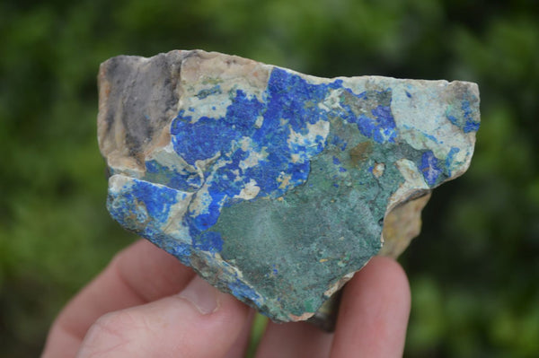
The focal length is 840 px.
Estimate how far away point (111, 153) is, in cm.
18.9
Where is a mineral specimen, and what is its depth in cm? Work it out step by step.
Position in the image: (276, 169)
Edge pixels: (103, 155), (459, 174)
Size in pixels = sqrt((459 - 103)^2 + (174 - 155)^2) = 357 px
Actual size: about 7.6 cm
Depth = focal length * actual size / size in pixels = 840 * 7.6 / 357 = 17.9 cm
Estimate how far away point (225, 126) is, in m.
0.179
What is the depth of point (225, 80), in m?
0.179
